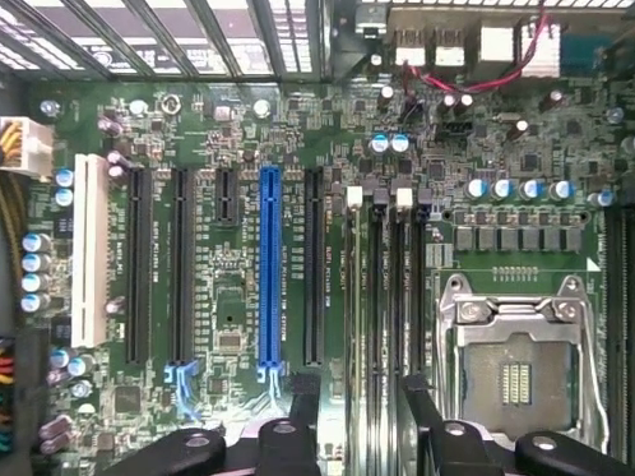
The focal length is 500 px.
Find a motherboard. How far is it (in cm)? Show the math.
Position in the image: (365, 232)
Endpoints: (24, 308), (610, 295)
Size in pixels = √((610 − 24)² + (308 − 295)²) = 586 px
Actual size ≈ 27.4 cm
Distance = focal length × actual size / size in pixels = 500 × 27.4 / 586 = 23.4 cm
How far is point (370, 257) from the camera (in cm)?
23.8
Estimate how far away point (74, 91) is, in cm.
23.8
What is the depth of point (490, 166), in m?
0.242
